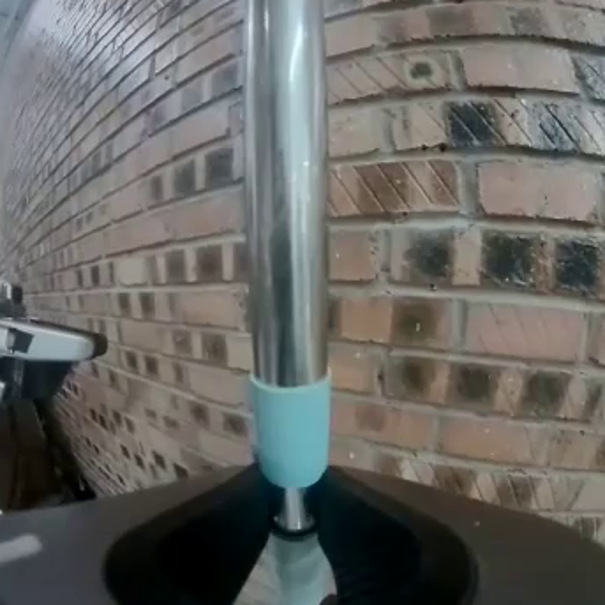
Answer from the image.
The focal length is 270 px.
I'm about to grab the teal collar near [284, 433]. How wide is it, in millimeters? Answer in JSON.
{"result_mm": 25}
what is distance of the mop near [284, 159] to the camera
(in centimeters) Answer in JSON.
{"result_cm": 6.0}
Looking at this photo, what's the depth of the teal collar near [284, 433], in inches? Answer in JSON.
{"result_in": 3.2}
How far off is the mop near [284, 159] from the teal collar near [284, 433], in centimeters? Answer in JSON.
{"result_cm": 7.8}
